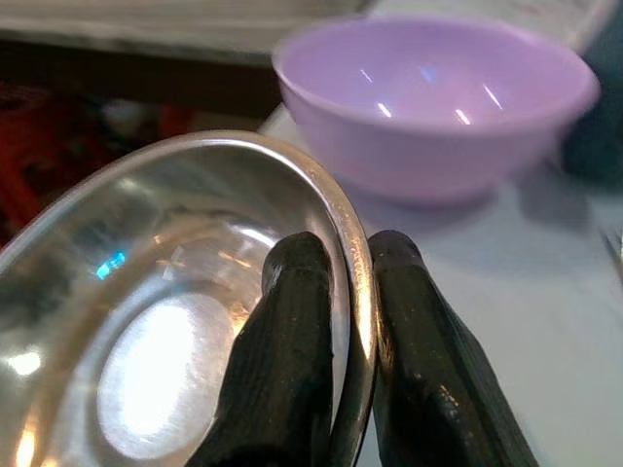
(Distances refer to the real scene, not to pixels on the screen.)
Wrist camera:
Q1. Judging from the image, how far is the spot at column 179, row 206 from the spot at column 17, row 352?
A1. Straight line: 75mm.

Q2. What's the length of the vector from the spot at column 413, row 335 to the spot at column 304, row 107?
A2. approx 133mm

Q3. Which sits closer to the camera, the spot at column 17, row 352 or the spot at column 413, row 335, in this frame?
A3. The spot at column 413, row 335 is the nearer one.

